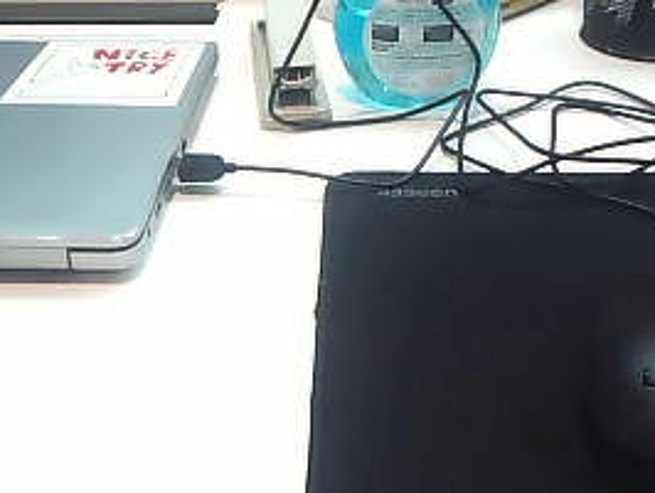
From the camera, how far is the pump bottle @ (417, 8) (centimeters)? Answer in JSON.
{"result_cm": 56.1}
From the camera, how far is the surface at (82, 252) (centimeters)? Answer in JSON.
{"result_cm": 44.2}
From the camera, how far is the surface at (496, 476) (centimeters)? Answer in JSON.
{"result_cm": 34.8}
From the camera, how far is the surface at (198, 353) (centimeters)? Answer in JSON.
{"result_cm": 41.0}
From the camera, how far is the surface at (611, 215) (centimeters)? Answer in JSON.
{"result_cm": 48.5}
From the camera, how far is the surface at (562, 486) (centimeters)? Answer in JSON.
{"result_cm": 34.4}
